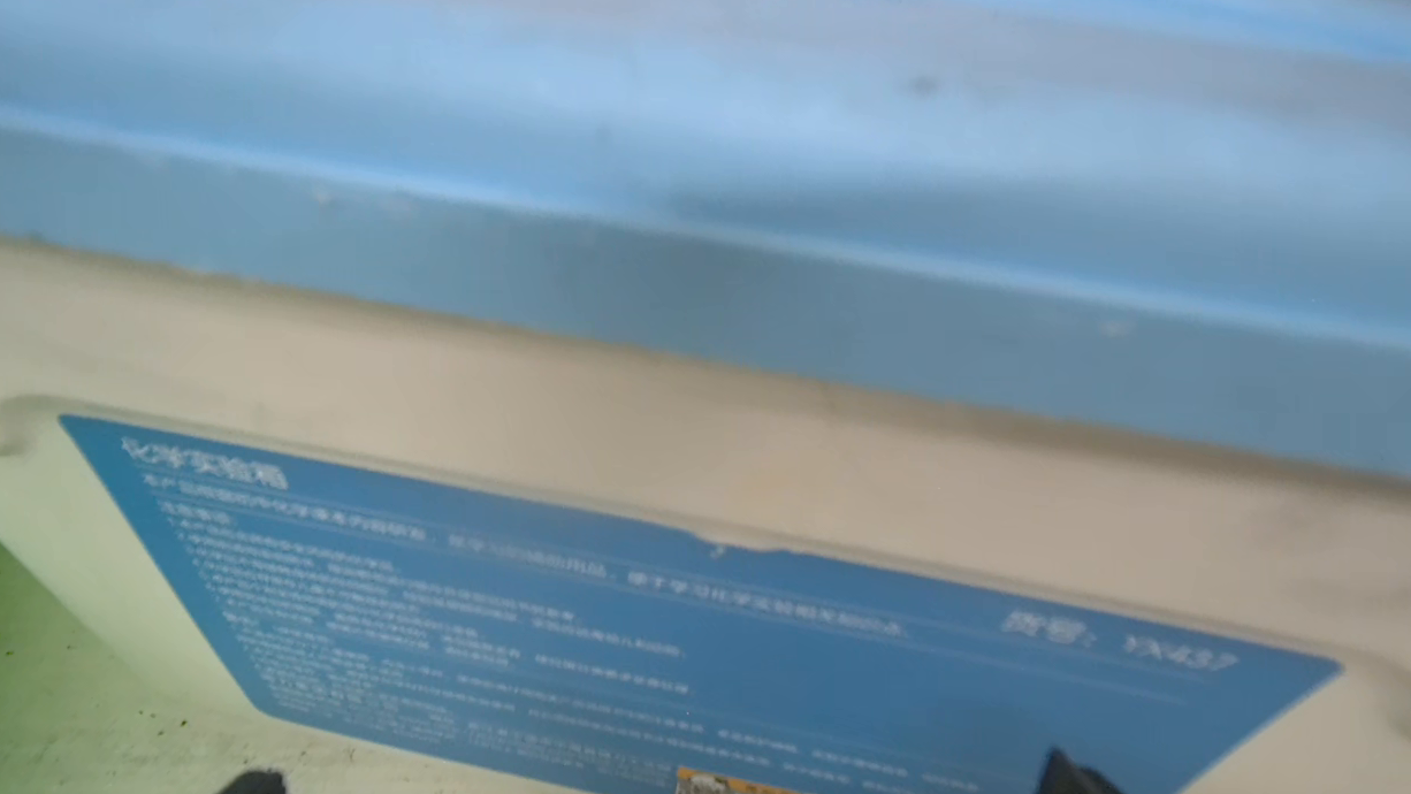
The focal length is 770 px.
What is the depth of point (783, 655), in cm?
11.2
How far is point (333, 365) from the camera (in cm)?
8.7
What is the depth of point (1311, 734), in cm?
9.8
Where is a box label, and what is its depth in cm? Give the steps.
Pixel: (783, 692)
Opposite edges: (159, 567), (1194, 776)
Apparent size = sqrt((1194 - 159)**2 + (776 - 567)**2) = 1056 px
Actual size ~ 16.8 cm
Depth = focal length * actual size / apparent size = 770 * 16.8 / 1056 = 12.2 cm
